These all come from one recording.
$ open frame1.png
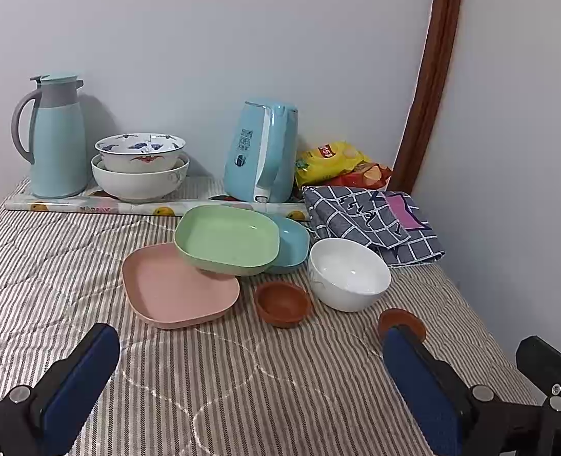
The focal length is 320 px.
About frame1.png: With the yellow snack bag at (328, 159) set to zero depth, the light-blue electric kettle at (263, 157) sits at -12.5 centimetres.
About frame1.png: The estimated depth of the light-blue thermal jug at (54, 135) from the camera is 45.2 centimetres.
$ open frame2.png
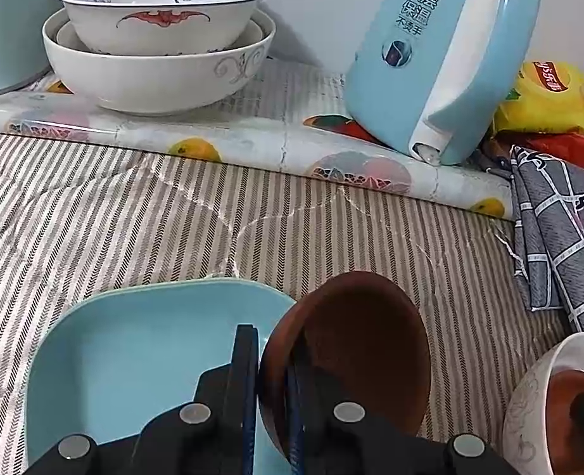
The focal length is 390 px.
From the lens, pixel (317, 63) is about 41.7 centimetres away.
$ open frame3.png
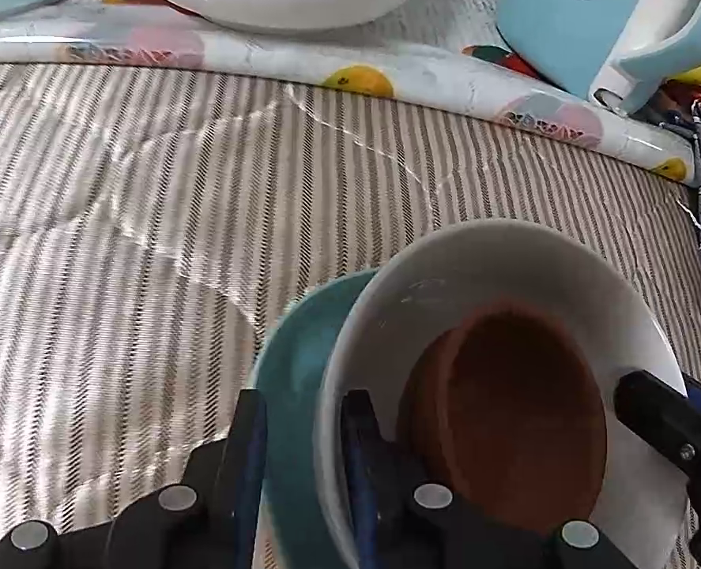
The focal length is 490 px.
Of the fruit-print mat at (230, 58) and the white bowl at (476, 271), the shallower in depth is the white bowl.
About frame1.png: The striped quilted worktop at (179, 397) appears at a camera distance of 27.1 centimetres.
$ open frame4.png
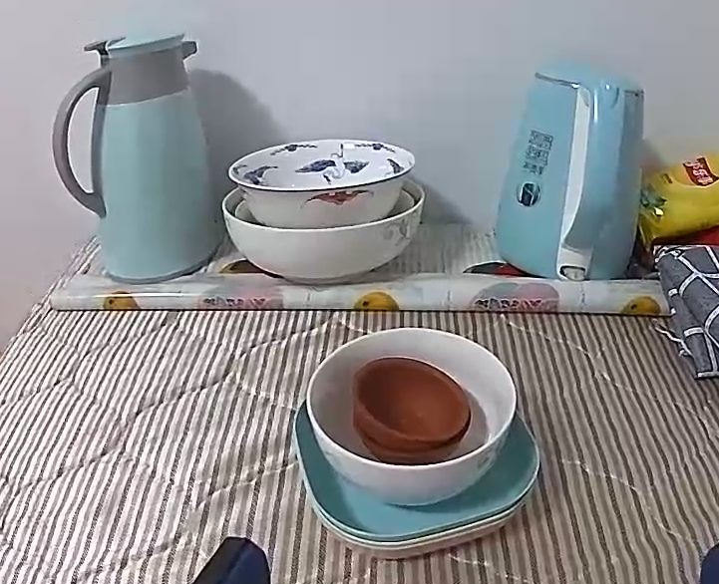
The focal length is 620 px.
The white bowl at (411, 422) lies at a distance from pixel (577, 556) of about 13.2 centimetres.
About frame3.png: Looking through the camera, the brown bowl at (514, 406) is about 12.7 centimetres away.
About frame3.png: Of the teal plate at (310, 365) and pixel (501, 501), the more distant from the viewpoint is the teal plate at (310, 365).
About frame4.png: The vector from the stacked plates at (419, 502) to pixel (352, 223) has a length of 28.6 centimetres.
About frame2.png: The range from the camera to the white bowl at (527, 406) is 17.2 centimetres.
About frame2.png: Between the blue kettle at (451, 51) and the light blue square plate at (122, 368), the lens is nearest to the light blue square plate.
